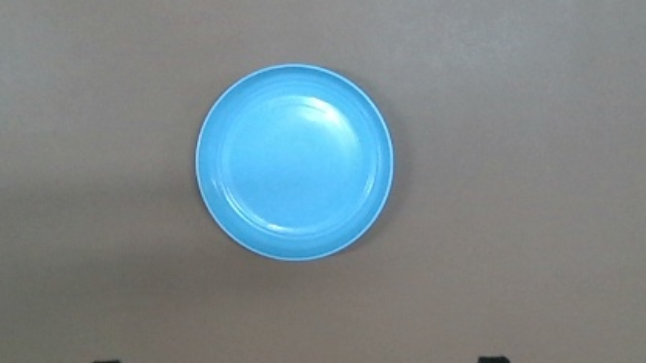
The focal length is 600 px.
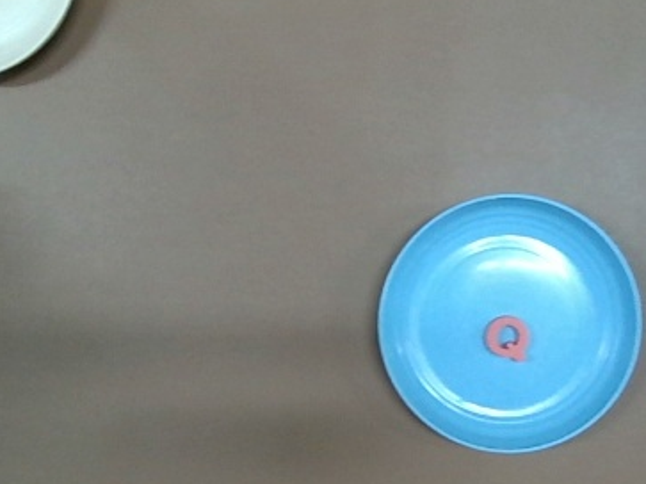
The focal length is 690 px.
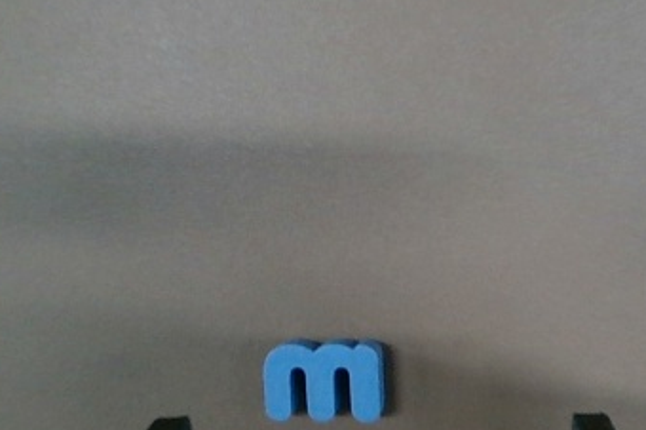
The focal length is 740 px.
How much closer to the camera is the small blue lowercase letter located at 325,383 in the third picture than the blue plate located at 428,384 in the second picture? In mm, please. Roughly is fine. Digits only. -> 321
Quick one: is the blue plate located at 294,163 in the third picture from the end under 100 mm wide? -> no
